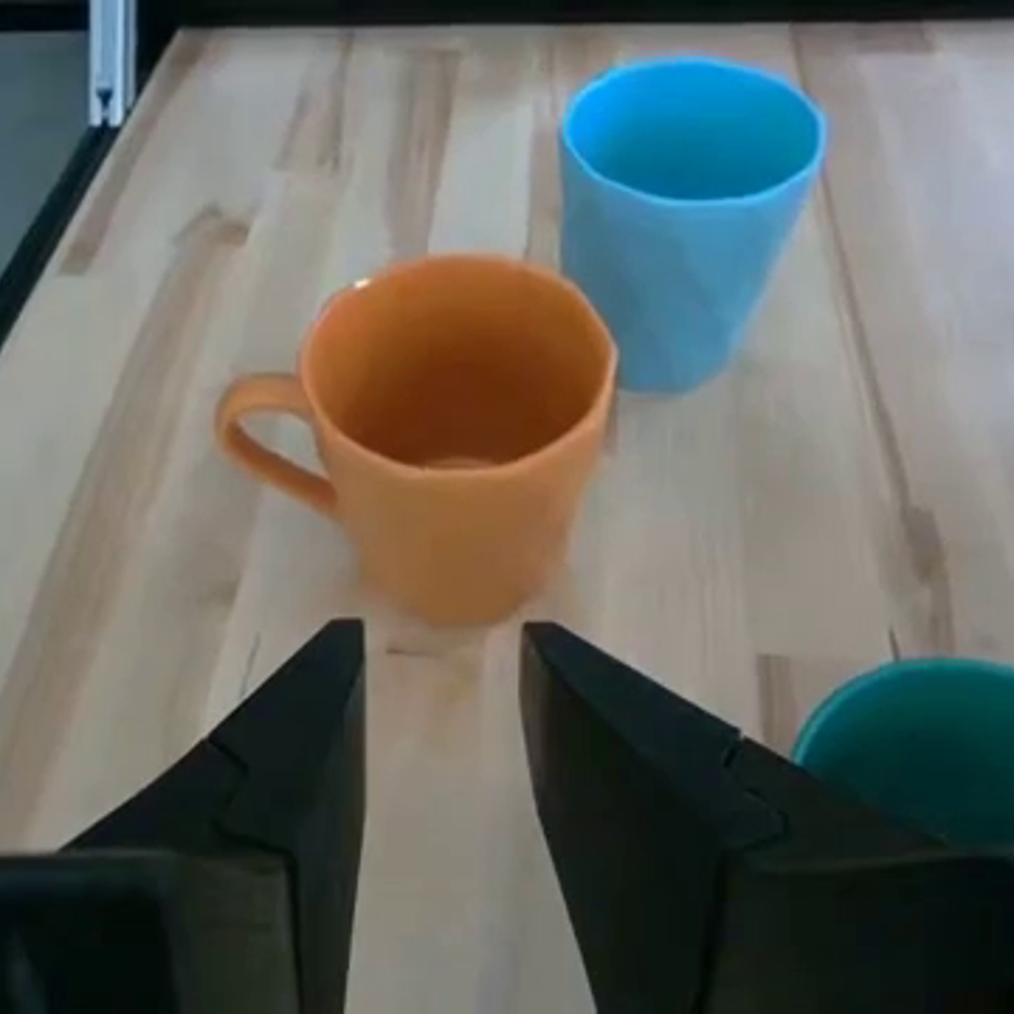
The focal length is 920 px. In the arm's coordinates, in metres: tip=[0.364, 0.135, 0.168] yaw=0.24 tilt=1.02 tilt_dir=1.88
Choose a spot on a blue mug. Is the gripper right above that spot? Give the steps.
Blue mug: pixel (694, 130)
Where the gripper would land: (490, 969)
Gap right in the image ~ 0.095 m
Gap up in the image ~ 0.268 m
Image right, in the arm's axes = (cos(yaw), sin(yaw)) = (cos(0.24), sin(0.24)) = (0.971, 0.238)
Image up, in the arm's axes = (-sin(yaw), cos(yaw)) = (-0.238, 0.971)
Move = gap right * image right + gap up * image up = 0.095 * (0.971, 0.238) + 0.268 * (-0.238, 0.971) = (0.028, 0.283) m
Goal = tip + move = (0.364, 0.135) + (0.028, 0.283) = (0.392, 0.418) m
Distance to move = sqrt(0.028**2 + 0.283**2) = 0.284 m
Lined up (within 0.02 m)? 0.284 >= 0.02, so no
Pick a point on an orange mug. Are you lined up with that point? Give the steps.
Orange mug: pixel (449, 392)
Where the gripper would land: (490, 969)
Gap right in the image ~ -0.002 m
Gap up in the image ~ 0.164 m
Image right, in the arm's axes = (cos(yaw), sin(yaw)) = (cos(0.24), sin(0.24)) = (0.971, 0.238)
Image up, in the arm's axes = (-sin(yaw), cos(yaw)) = (-0.238, 0.971)
Move = gap right * image right + gap up * image up = -0.002 * (0.971, 0.238) + 0.164 * (-0.238, 0.971) = (-0.041, 0.159) m
Goal = tip + move = (0.364, 0.135) + (-0.041, 0.159) = (0.323, 0.294) m
Distance to move = sqrt((-0.041)**2 + 0.159**2) = 0.164 m
Lined up (within 0.02 m)? 0.164 >= 0.02, so no
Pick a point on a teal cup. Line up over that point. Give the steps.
Teal cup: pixel (961, 745)
Where the gripper would land: (490, 969)
Gap right in the image ~ 0.105 m
Gap up in the image ~ 0.028 m
Image right, in the arm's axes = (cos(yaw), sin(yaw)) = (cos(0.24), sin(0.24)) = (0.971, 0.238)
Image up, in the arm's axes = (-sin(yaw), cos(yaw)) = (-0.238, 0.971)
Move = gap right * image right + gap up * image up = 0.105 * (0.971, 0.238) + 0.028 * (-0.238, 0.971) = (0.095, 0.052) m
Goal = tip + move = (0.364, 0.135) + (0.095, 0.052) = (0.459, 0.187) m
Distance to move = sqrt(0.095**2 + 0.052**2) = 0.108 m
Lined up before the move (within 0.02 m)? 0.108 >= 0.02, so no
